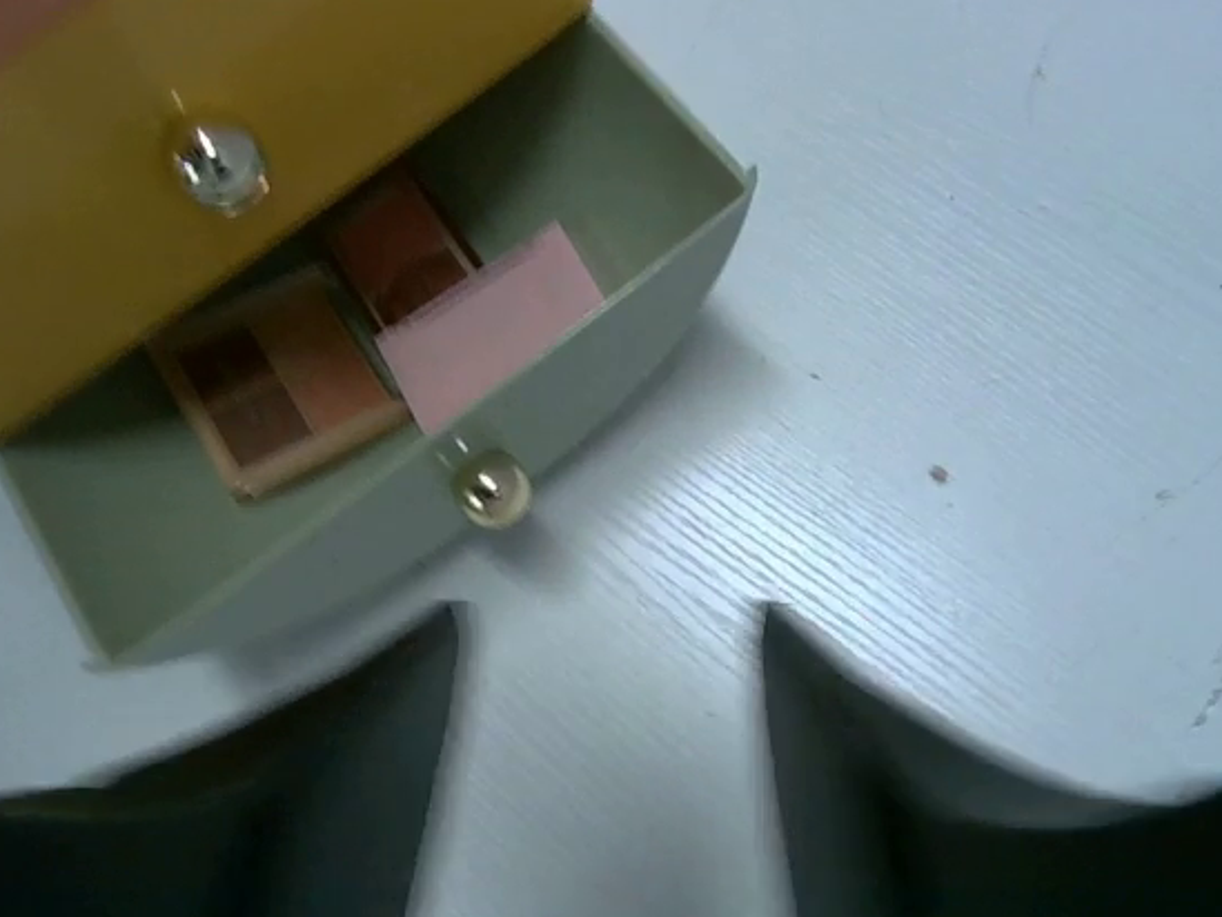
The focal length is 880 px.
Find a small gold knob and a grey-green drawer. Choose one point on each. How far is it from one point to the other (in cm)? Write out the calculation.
Small gold knob: at (490, 481), depth ≈ 25.2 cm
Grey-green drawer: at (168, 568), depth ≈ 25.3 cm
Difference in the image plane ≈ 9.8 cm
Depth difference = 25.3 - 25.2 = 0.1 cm
Total distance = sqrt(difference in the image plane^2 + depth difference^2) = sqrt(9.8^2 + 0.1^2) = 9.8 cm
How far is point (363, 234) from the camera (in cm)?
30.8
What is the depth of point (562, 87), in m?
0.261
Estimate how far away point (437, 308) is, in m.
0.291
